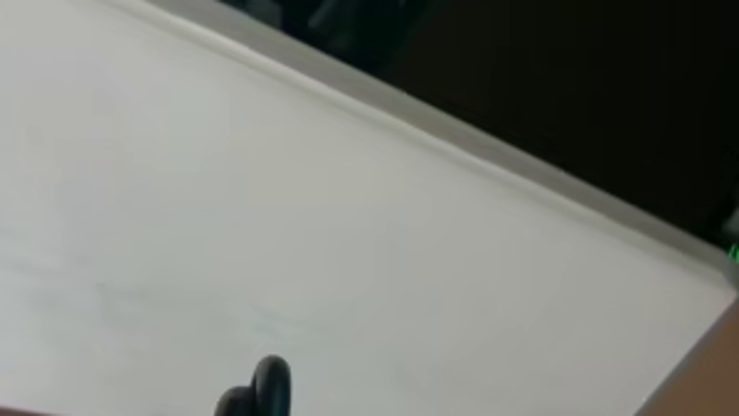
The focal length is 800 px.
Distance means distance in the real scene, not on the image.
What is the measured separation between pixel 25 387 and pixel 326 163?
319 mm

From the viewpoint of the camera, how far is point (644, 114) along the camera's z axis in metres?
0.960

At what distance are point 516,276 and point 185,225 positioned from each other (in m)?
0.363

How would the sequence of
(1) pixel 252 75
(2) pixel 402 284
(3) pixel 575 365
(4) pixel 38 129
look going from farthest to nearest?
(3) pixel 575 365, (2) pixel 402 284, (1) pixel 252 75, (4) pixel 38 129

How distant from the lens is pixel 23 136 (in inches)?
21.24

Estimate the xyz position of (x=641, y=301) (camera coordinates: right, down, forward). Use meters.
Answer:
(0.304, 0.108, 0.955)

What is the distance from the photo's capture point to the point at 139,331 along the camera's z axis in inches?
26.22

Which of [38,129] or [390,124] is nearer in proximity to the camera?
[38,129]

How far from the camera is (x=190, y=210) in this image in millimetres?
630

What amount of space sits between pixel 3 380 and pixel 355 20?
444mm

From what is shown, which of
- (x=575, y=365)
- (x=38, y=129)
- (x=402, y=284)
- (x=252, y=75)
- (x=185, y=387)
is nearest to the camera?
(x=38, y=129)

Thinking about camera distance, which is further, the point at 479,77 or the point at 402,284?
the point at 479,77

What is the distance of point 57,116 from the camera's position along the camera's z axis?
1.785ft

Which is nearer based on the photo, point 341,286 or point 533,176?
point 341,286

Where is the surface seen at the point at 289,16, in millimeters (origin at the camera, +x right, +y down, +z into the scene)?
(-73, -169, 713)

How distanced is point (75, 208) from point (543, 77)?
0.511 m

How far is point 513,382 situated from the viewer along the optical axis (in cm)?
93.1

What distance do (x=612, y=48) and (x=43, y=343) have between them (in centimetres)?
65.0

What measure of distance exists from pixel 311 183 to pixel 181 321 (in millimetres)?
166

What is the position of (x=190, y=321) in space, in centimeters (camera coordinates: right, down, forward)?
(-15.8, 10.0, 68.6)

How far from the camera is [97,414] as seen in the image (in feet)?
2.263

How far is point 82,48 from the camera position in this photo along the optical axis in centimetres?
53.0

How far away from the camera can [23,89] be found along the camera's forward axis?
52.5cm
